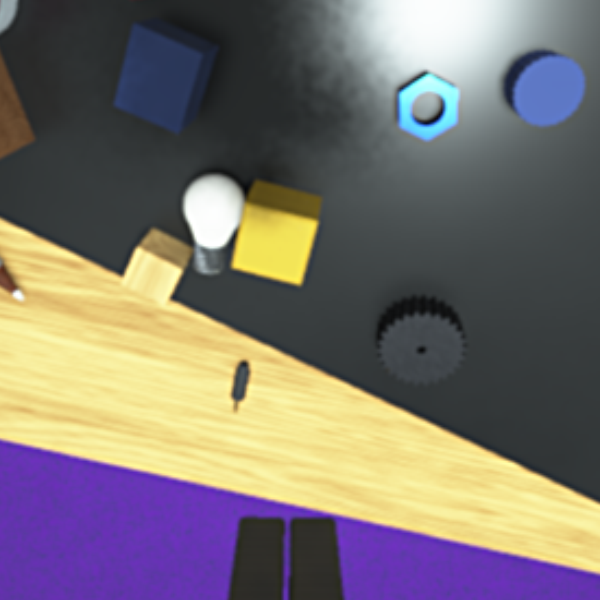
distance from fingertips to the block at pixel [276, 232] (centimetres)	18
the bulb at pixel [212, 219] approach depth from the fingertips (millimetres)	190
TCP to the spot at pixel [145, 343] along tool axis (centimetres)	25
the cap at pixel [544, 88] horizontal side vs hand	right
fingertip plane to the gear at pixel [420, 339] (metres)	0.21
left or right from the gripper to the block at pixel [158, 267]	left
